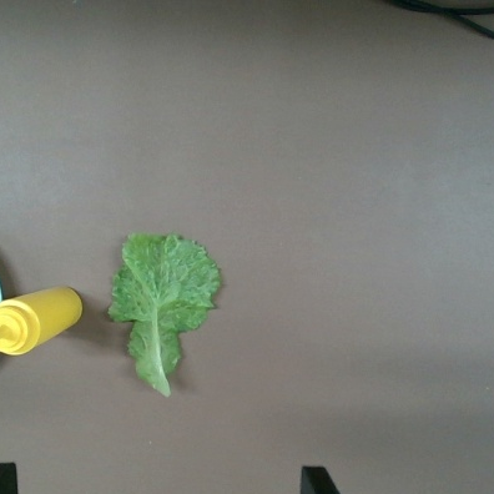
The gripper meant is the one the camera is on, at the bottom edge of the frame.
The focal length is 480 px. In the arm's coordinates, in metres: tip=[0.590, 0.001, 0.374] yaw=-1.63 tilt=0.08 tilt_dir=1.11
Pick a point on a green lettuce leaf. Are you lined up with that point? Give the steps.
Green lettuce leaf: at (165, 283)
Where the gripper would land: (206, 325)
Gap right in the image ≈ -0.044 m
Gap up in the image ≈ 0.047 m
Image right, in the arm's axes = (cos(yaw), sin(yaw)) = (cos(-1.63), sin(-1.63)) = (-0.059, -0.998)
Image up, in the arm's axes = (-sin(yaw), cos(yaw)) = (0.998, -0.059)
Move = gap right × image right + gap up × image up = -0.044 × (-0.059, -0.998) + 0.047 × (0.998, -0.059) = (0.050, 0.041) m
New position = tip + move = (0.590, 0.001) + (0.050, 0.041) = (0.640, 0.042) m
Distance to move = √(0.050² + 0.041²) = 0.065 m
Lined up (within 0.02 m)? 0.065 ≥ 0.02, so no
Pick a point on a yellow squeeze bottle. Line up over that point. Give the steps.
Yellow squeeze bottle: at (21, 323)
Where the gripper would land: (206, 325)
Gap right in the image ≈ -0.148 m
Gap up in the image ≈ 0.021 m
Image right, in the arm's axes = (cos(yaw), sin(yaw)) = (cos(-1.63), sin(-1.63)) = (-0.059, -0.998)
Image up, in the arm's axes = (-sin(yaw), cos(yaw)) = (0.998, -0.059)
Move = gap right × image right + gap up × image up = -0.148 × (-0.059, -0.998) + 0.021 × (0.998, -0.059) = (0.030, 0.146) m
New position = tip + move = (0.590, 0.001) + (0.030, 0.146) = (0.620, 0.147) m
Distance to move = √(0.030² + 0.146²) = 0.149 m
Lined up before the move (within 0.02 m)? 0.149 ≥ 0.02, so no
